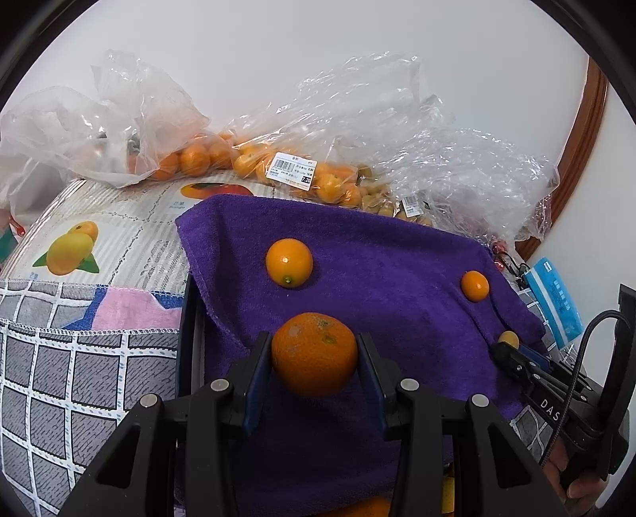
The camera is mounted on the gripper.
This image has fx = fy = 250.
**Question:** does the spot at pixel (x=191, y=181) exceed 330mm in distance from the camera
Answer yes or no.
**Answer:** No

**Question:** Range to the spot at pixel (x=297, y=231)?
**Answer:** Approximately 205mm

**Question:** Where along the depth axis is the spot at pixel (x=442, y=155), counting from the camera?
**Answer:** Approximately 265mm

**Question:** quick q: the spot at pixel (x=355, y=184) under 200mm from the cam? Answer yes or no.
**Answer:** No

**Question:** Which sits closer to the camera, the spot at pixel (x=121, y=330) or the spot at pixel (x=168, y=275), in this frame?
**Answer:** The spot at pixel (x=121, y=330)

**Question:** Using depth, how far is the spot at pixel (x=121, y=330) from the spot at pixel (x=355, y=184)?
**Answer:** Approximately 293mm

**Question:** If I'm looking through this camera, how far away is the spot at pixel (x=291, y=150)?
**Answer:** Approximately 276mm

